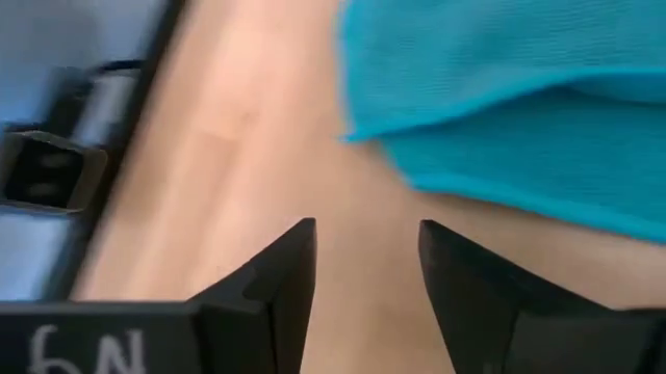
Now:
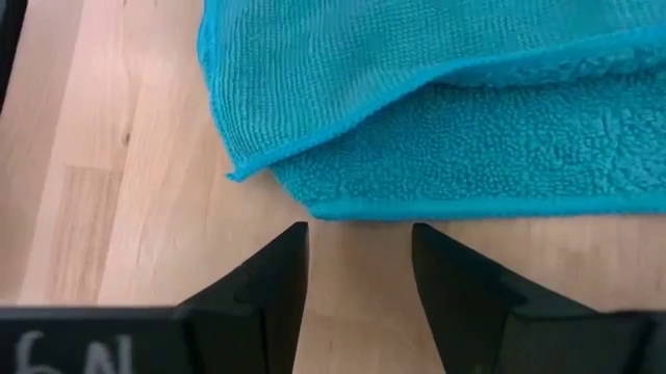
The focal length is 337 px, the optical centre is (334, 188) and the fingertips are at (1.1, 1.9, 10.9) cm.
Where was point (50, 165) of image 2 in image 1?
[190, 131]
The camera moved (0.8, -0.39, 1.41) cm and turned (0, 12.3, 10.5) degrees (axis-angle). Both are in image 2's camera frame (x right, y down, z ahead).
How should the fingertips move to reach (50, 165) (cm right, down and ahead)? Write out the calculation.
Match in image 1: (190, 131)
Lens distortion: small, but the parallax is too slight for a reliable depth
Estimated depth ≈ 16.8 cm
Right of the camera ≈ -14.4 cm
Down from the camera ≈ -1.1 cm
From the fingertips = (right, down, depth) - fingertips = (-14.4, -1.1, 16.8) - (1.1, 1.9, 10.9) = (-15.5, -3.0, 5.9) cm
Would the fingertips close on that exact spot? no
